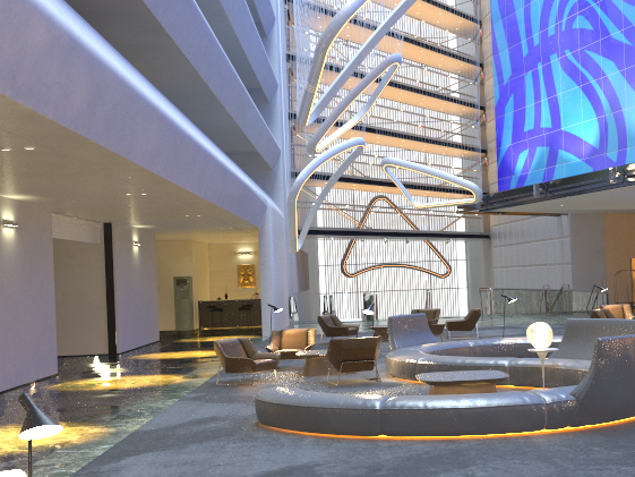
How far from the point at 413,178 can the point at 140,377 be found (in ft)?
115

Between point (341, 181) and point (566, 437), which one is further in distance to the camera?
point (341, 181)

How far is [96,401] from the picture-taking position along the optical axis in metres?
15.7

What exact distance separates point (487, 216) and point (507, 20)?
70.0ft

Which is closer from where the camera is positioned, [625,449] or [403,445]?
[625,449]

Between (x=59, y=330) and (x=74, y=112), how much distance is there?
54.4ft

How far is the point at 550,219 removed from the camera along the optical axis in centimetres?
4830

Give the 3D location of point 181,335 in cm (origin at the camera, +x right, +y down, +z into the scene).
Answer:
(-461, 333, 3447)

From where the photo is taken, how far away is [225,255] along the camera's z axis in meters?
43.3

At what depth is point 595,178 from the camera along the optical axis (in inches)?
1215

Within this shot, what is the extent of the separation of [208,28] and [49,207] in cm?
497

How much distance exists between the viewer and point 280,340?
2009 cm

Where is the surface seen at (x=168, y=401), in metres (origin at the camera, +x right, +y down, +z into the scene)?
(-2.24, 2.45, 15.19)

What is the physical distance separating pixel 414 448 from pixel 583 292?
34801mm

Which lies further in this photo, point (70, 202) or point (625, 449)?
point (70, 202)

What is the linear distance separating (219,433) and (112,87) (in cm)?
418

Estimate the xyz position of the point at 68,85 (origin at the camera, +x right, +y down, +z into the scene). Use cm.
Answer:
(-251, -154, 1039)

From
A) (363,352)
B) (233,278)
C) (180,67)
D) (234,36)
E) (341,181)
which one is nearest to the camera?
(363,352)

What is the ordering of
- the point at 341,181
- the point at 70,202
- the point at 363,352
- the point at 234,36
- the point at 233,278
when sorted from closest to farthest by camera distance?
1. the point at 363,352
2. the point at 70,202
3. the point at 234,36
4. the point at 233,278
5. the point at 341,181

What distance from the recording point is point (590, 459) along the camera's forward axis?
29.3ft

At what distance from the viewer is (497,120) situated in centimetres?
4112

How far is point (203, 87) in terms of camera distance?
25.9 meters

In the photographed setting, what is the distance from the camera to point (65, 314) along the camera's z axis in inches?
1045
